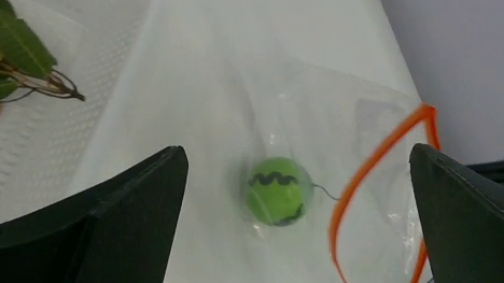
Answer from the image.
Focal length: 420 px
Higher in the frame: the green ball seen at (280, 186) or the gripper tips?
the gripper tips
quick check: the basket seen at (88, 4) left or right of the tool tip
left
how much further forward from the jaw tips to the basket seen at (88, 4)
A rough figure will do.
29 centimeters
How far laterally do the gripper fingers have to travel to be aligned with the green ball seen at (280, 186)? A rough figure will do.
left by 2 centimeters
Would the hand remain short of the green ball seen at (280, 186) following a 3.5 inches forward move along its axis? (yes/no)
yes
